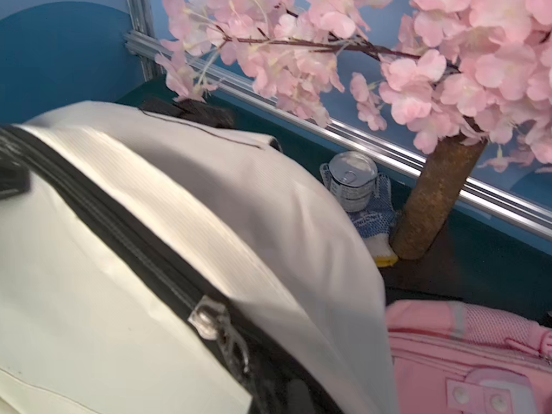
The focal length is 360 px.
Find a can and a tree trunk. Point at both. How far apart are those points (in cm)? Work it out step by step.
Can: at (352, 169), depth ≈ 61.6 cm
Tree trunk: at (450, 165), depth ≈ 43.0 cm
Difference across the image ≈ 7.0 cm
Depth difference = 61.6 - 43.0 = 18.6 cm
Distance = sqrt(difference across the image^2 + depth difference^2) = sqrt(7.0^2 + 18.6^2) = 19.9 cm
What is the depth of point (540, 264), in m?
0.577
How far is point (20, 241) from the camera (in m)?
0.167
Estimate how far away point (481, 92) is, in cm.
28.7
